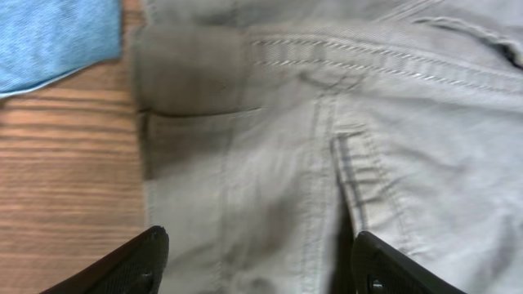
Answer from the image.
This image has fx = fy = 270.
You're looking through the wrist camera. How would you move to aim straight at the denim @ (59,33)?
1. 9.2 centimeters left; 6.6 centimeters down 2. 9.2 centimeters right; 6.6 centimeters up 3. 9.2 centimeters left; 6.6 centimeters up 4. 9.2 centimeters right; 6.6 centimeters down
3

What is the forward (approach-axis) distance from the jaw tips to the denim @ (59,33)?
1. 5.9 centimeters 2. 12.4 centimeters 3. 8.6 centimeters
1

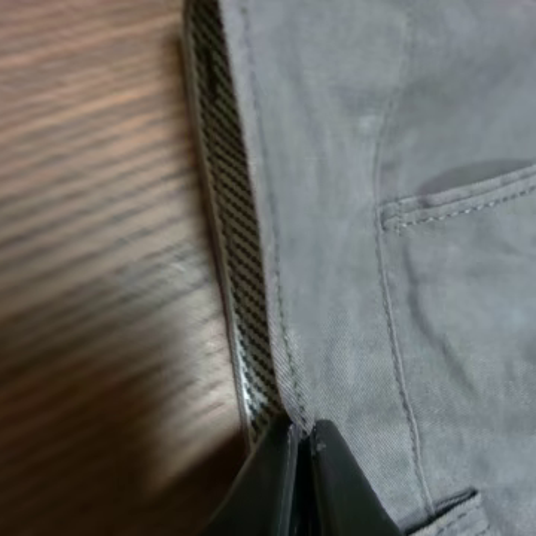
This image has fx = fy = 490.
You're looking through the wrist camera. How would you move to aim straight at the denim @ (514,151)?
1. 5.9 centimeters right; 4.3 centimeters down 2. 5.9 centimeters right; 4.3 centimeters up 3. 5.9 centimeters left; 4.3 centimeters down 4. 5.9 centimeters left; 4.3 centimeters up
2

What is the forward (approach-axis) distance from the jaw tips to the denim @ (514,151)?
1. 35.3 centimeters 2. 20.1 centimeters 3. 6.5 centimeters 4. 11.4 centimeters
3

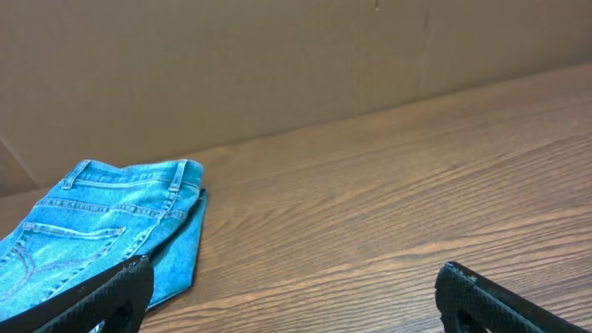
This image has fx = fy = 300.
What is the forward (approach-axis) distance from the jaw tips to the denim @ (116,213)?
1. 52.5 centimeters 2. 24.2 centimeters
2

